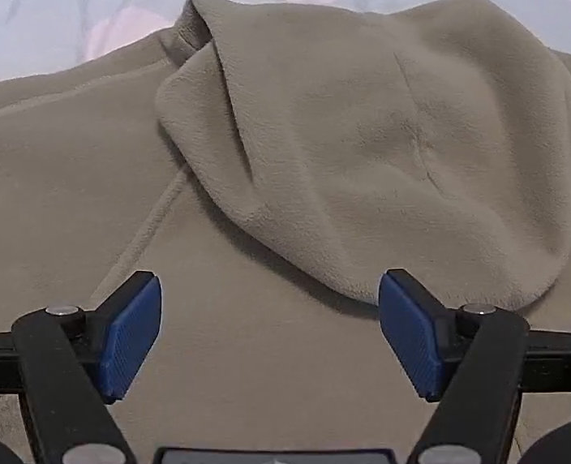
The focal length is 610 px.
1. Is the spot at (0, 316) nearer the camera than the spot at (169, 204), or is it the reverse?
the spot at (0, 316)
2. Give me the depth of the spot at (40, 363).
3.3 inches
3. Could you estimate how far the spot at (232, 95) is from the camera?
12.8 inches
